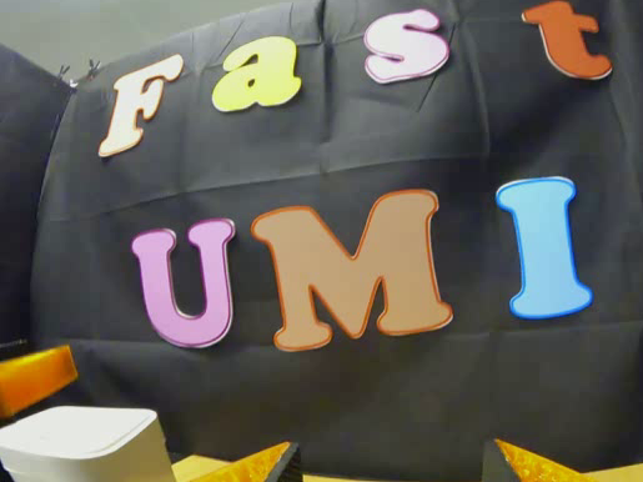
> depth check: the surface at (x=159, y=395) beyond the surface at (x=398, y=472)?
Yes
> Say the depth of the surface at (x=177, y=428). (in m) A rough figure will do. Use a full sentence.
The distance between the lens and the surface at (x=177, y=428) is 0.83m.
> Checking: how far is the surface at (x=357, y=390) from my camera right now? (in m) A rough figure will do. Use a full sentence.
In this image, the depth of the surface at (x=357, y=390) is roughly 0.71m.
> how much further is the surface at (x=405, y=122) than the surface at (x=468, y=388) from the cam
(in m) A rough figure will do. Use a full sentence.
The surface at (x=405, y=122) sits deeper in the scene than the surface at (x=468, y=388), by 0.12m.
